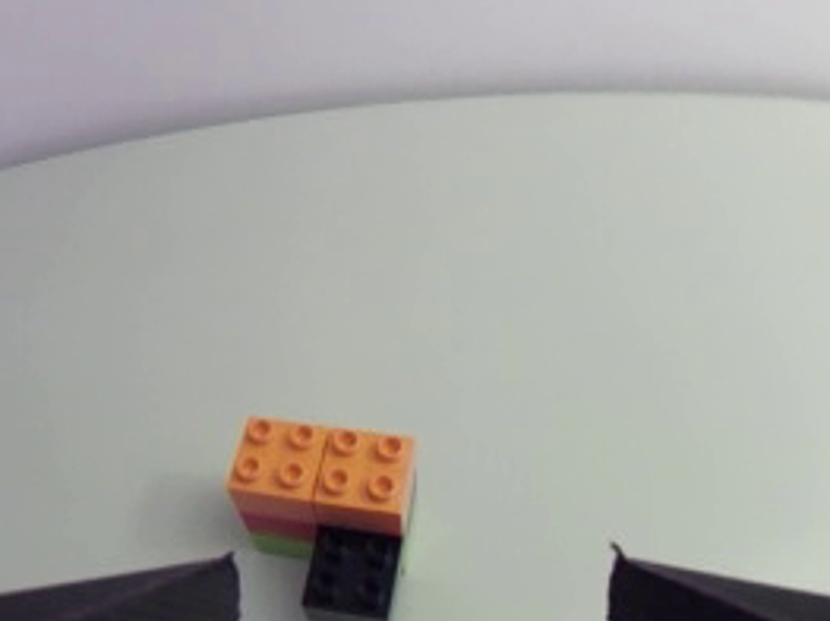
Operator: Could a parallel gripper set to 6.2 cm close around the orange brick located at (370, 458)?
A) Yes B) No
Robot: A
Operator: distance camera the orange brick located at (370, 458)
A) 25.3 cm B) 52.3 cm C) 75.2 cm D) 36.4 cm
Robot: A
